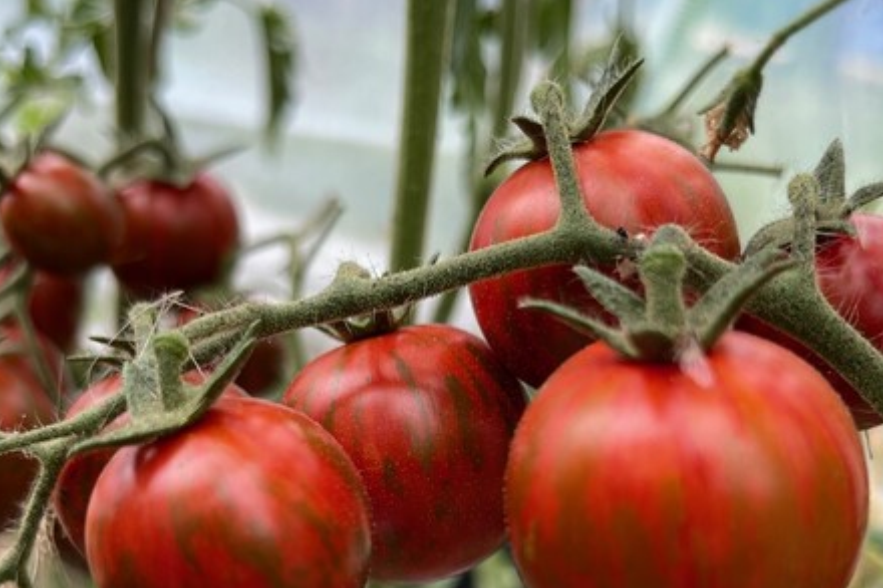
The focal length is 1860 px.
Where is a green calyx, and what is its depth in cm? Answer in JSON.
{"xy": [578, 121], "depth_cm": 25.1}
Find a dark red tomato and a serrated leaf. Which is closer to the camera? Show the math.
Dark red tomato: pixel (687, 506), depth ≈ 21.6 cm
Serrated leaf: pixel (277, 65), depth ≈ 40.8 cm
Compare the depths: 21.6 < 40.8
Closer: dark red tomato
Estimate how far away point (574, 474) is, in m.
0.218
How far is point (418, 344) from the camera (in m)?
0.250
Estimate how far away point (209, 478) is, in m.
0.226
